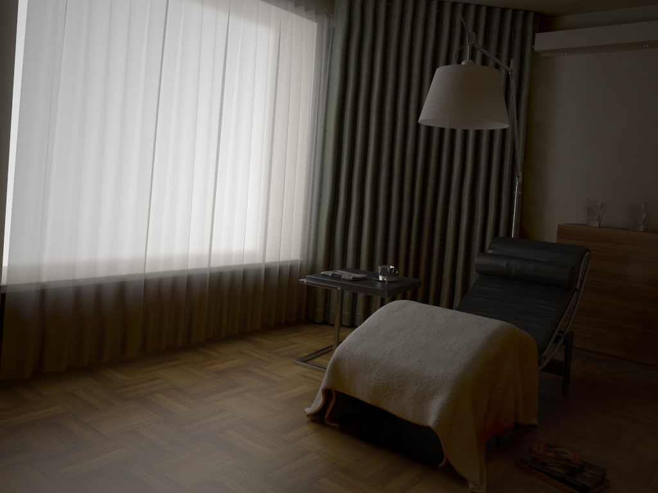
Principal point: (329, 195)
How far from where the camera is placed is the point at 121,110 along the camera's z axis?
9.70ft

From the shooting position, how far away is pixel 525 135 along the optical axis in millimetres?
4320

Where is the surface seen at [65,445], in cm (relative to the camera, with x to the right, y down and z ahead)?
(-100, 95, 215)

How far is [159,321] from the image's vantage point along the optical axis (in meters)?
3.26

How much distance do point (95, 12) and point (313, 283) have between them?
5.99 ft

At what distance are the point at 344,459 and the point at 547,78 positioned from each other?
3.38m

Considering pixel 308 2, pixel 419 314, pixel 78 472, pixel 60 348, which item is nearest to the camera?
pixel 78 472

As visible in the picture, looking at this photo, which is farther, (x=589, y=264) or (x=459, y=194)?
(x=459, y=194)

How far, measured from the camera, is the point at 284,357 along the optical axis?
3.39 metres

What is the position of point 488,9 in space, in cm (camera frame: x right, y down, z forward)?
(121, -142, 431)

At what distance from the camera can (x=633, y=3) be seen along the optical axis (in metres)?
3.97

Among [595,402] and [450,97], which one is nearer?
[450,97]

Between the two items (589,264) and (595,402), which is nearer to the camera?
(595,402)

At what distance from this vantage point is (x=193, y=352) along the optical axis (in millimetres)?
3358

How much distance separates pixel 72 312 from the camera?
2847 millimetres

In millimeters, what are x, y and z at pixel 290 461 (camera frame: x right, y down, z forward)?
(-145, 1011, 2157)

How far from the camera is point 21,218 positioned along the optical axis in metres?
2.63

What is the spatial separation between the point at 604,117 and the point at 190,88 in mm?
2950

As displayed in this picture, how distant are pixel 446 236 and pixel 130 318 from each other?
2.39m

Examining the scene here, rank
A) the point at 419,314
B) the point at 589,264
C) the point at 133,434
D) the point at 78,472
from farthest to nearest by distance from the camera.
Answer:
1. the point at 589,264
2. the point at 419,314
3. the point at 133,434
4. the point at 78,472

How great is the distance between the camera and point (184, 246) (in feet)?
10.9

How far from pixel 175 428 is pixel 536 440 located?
1.49m

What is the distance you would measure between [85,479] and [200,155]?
75.0 inches
